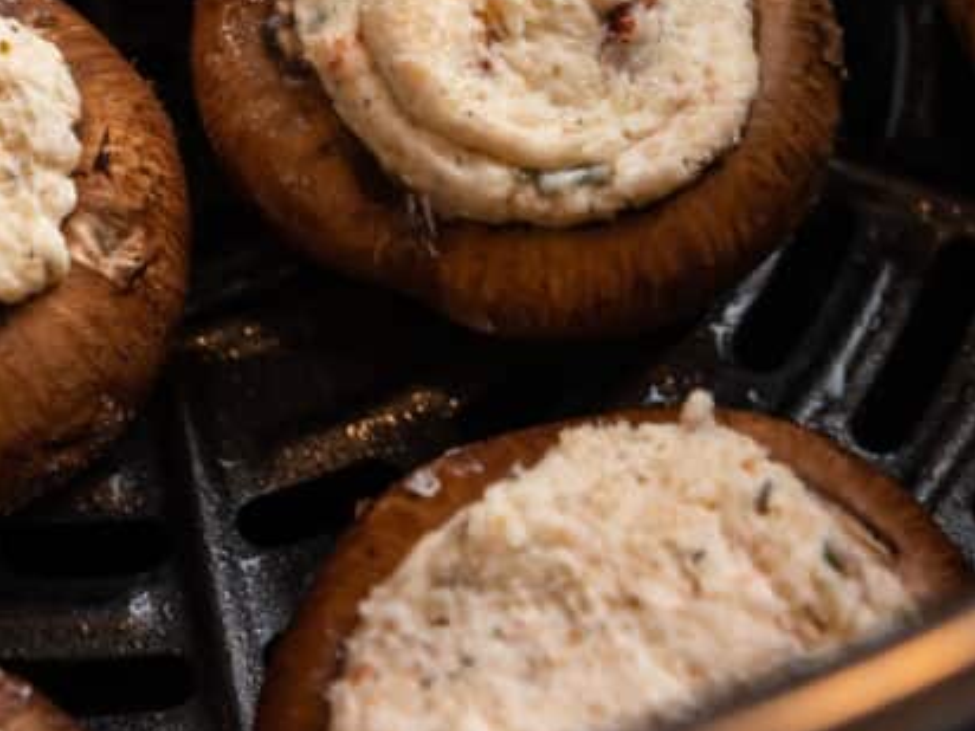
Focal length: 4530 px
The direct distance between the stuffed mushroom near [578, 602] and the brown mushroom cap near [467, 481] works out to 1.6 centimetres.
